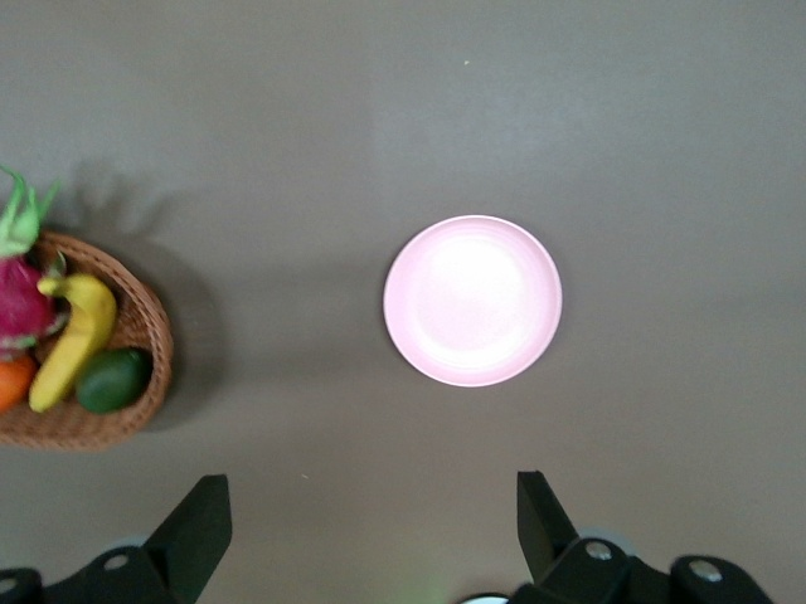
up-down alignment to the bare pink plate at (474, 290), tool frame = up: 1.2 inches
left or right from the gripper to the bare pink plate = right
the bare pink plate depth along approach from fingertips = 15.8 inches
